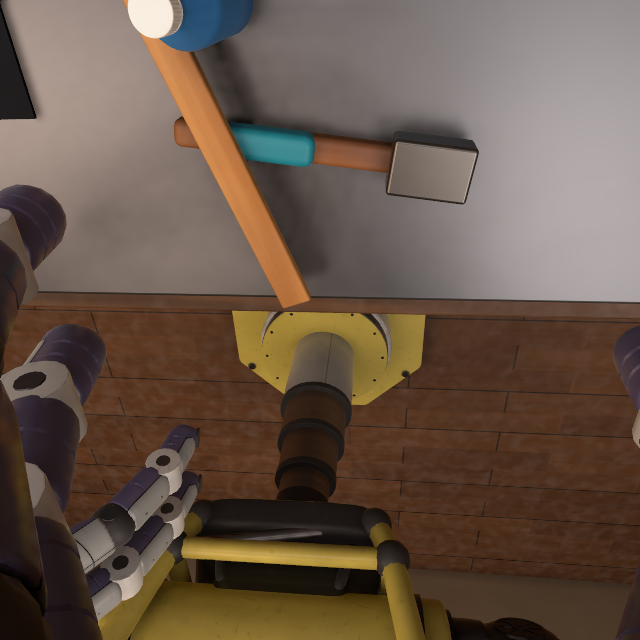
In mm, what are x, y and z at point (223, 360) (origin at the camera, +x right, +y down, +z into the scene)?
(-314, 132, 1706)

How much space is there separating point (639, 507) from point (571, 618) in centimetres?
53.9

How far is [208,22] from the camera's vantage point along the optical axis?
377mm

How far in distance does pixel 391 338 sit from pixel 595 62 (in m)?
1.098

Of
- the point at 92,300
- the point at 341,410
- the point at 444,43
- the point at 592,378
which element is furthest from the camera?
the point at 592,378

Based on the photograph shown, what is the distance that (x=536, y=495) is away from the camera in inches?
75.38

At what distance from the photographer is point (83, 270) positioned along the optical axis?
0.659m

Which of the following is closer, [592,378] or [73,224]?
[73,224]

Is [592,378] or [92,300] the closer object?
[92,300]

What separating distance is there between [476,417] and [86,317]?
1303 millimetres

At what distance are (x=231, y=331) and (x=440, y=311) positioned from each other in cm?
102.8

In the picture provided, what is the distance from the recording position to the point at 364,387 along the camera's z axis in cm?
150.2

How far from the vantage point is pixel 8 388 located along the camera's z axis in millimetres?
181

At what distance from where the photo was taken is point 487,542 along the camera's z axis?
82.42 inches

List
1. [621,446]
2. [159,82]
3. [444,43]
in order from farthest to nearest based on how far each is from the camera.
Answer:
[621,446]
[159,82]
[444,43]

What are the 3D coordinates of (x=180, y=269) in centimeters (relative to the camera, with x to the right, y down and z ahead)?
(-17.1, -6.2, 64.4)

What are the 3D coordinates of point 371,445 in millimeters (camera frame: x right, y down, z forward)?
(182, 444, 1855)

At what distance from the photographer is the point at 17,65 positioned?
52.4 cm

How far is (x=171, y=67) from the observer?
47.0 centimetres

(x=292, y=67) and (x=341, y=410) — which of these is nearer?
(x=292, y=67)

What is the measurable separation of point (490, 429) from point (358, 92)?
1.478 meters

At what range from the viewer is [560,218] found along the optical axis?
22.14 inches

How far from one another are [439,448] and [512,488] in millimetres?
335
